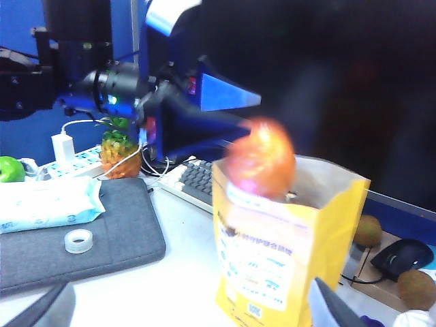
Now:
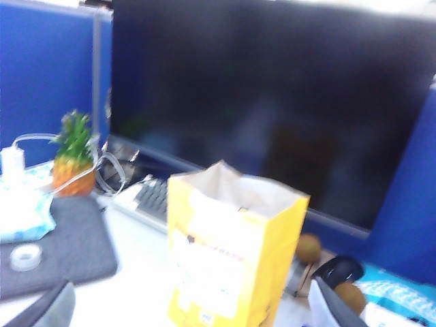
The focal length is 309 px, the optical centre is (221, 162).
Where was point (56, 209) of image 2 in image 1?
[105, 191]
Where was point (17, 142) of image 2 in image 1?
[66, 127]
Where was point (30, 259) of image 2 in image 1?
[84, 241]
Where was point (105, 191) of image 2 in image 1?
[153, 171]
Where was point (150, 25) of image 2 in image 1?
out of view
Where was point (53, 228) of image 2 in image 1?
[103, 211]
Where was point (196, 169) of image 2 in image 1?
hidden
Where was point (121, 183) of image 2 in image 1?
[167, 163]
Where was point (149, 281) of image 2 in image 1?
[197, 263]
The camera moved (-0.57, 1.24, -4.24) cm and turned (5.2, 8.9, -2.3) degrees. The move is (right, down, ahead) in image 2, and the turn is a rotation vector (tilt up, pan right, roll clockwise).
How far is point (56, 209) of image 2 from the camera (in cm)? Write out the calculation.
Same point in image 1: (105, 191)
Lens distortion: small
With the camera's turn undone = (105, 191) rotated by (-5.2, -8.9, 2.3) degrees = (43, 217)
Disparity in x = 43 - 56 = -13 px
Pixels from centre = 43 - 221 = -178 px
Depth = (focal length * move right - pixels from centre * move ahead) / disparity = (309 * (-0.57) - (-178) * (-4.24)) / (-13) = (-176.13 - 754.72) / (-13) = -930.85 / (-13) = 71.6 cm
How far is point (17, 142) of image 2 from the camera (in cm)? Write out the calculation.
Same point in image 1: (66, 127)
Lens distortion: small
With the camera's turn undone = (66, 127) rotated by (-5.2, -8.9, 2.3) degrees = (3, 145)
Disparity in x = 3 - 17 = -14 px
Pixels from centre = 3 - 221 = -218 px
Depth = (focal length * move right - pixels from centre * move ahead) / disparity = (309 * (-0.57) - (-218) * (-4.24)) / (-14) = (-176.13 - 924.32) / (-14) = -1100.45 / (-14) = 78.6 cm
